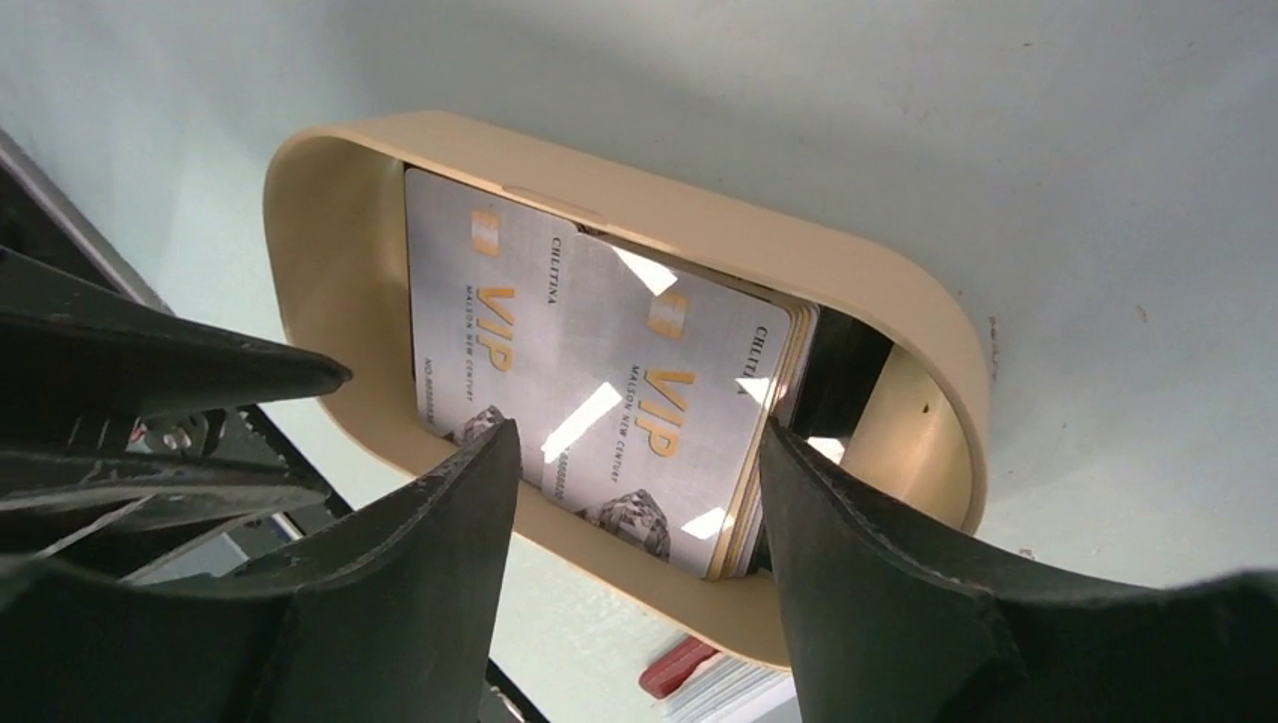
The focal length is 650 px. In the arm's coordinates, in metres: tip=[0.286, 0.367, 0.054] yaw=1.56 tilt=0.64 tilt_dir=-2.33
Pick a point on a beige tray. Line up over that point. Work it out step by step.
Beige tray: at (335, 176)
Going straight down, the gripper lands at: (664, 408)
Error right in the image ~ -0.107 m
Error up in the image ~ 0.045 m
Image right, in the arm's axes = (cos(yaw), sin(yaw)) = (cos(1.56), sin(1.56)) = (0.011, 1.000)
Image up, in the arm's axes = (-sin(yaw), cos(yaw)) = (-1.000, 0.011)
Move = error right * image right + error up * image up = -0.107 * (0.011, 1.000) + 0.045 * (-1.000, 0.011) = (-0.046, -0.107) m
New position = tip + move = (0.286, 0.367) + (-0.046, -0.107) = (0.240, 0.260) m
Length of the move = sqrt((-0.046)**2 + (-0.107)**2) = 0.116 m
Lined up before moving (within 0.02 m)? 0.116 >= 0.02, so no
